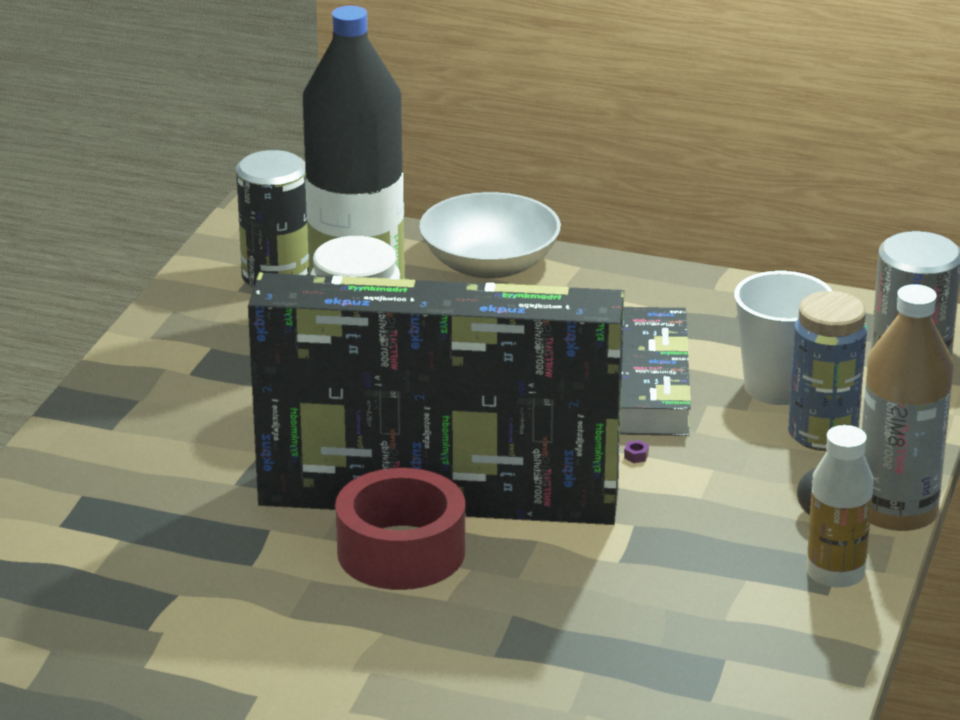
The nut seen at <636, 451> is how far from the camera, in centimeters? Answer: 234 cm.
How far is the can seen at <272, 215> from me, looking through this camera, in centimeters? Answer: 255 cm.
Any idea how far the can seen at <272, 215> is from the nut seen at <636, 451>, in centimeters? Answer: 44 cm.
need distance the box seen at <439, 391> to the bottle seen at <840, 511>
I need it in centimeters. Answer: 34 cm.
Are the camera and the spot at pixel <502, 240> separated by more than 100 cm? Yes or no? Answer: Yes.
